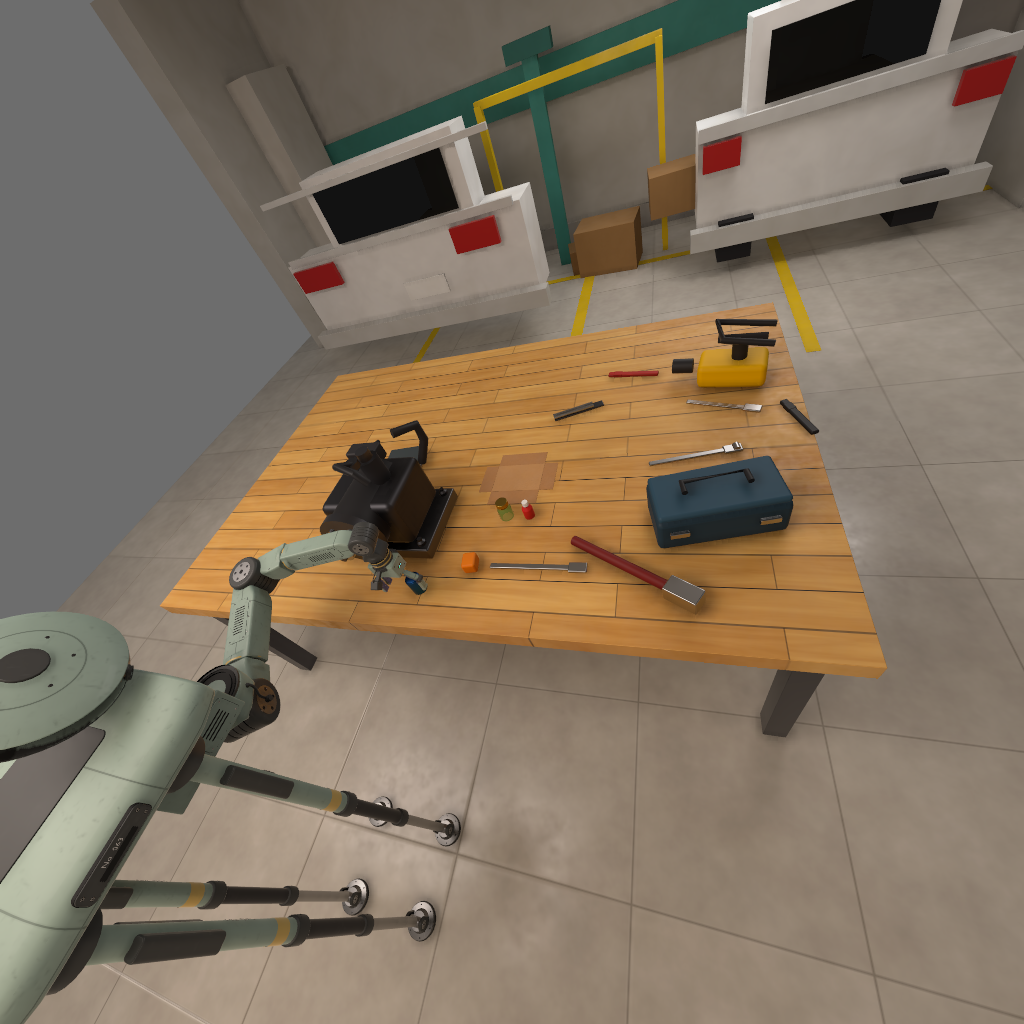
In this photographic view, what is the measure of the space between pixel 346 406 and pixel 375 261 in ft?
6.771

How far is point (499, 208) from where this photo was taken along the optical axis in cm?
315.5

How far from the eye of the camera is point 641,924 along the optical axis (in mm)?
1292

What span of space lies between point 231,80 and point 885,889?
671.8cm

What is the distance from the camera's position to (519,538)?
139.0 cm

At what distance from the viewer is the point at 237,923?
838 mm

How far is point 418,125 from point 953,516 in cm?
549.5

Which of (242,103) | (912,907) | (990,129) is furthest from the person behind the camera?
(242,103)

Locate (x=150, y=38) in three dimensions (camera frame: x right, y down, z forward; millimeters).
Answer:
(-2780, -3642, 3340)

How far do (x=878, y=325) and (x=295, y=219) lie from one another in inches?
208.66

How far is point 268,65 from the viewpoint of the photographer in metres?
4.324

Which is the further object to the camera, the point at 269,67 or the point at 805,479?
the point at 269,67

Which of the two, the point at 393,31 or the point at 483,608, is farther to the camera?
the point at 393,31

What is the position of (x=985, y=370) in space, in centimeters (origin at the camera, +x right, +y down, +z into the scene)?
(240.8, -72.0, 220.8)

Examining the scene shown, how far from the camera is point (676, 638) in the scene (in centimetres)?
104.5

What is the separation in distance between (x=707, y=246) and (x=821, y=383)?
1.673 meters

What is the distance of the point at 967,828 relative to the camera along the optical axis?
122.6cm

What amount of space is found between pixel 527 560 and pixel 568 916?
3.664ft

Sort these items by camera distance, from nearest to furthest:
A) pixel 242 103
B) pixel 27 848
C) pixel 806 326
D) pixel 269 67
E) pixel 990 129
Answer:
pixel 27 848 → pixel 806 326 → pixel 990 129 → pixel 242 103 → pixel 269 67

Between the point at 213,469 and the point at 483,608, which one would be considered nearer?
the point at 483,608

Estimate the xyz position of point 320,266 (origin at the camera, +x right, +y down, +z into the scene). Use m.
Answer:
(-1.648, -2.112, 3.737)

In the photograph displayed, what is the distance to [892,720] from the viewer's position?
1.426 metres

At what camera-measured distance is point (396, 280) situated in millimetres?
3763
